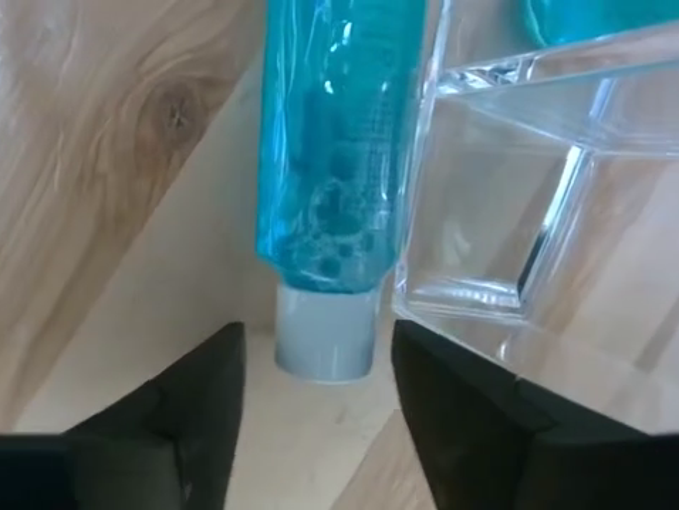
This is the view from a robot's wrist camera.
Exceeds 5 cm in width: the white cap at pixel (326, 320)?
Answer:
No
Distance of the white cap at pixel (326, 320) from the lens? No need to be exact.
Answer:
10 cm.
